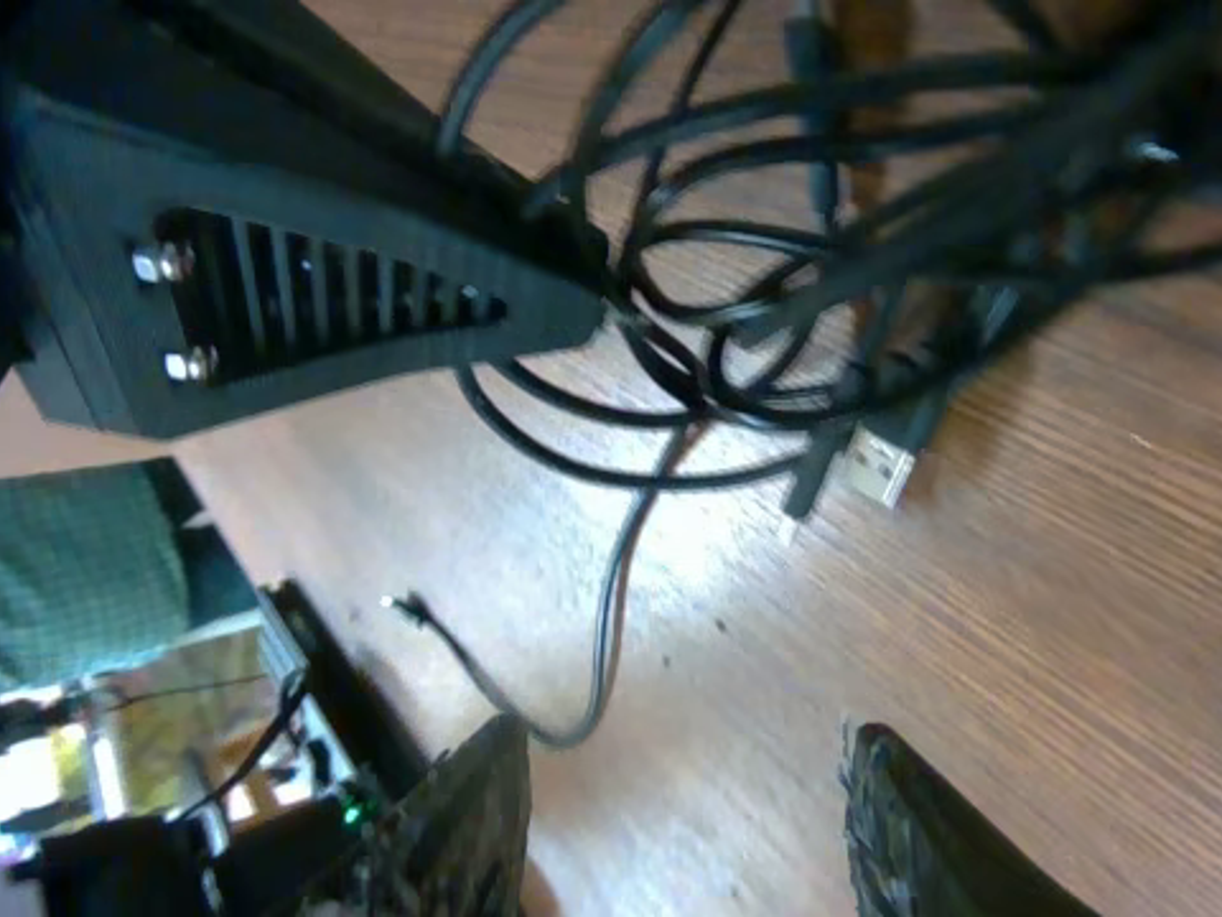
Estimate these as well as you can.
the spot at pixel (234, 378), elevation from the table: 12 cm
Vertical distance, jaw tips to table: 9 cm
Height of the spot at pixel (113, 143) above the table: 13 cm
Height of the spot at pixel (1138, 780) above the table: 0 cm
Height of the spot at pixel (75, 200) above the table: 14 cm
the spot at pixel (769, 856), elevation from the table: 0 cm
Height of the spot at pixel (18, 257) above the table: 14 cm
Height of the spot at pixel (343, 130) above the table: 10 cm
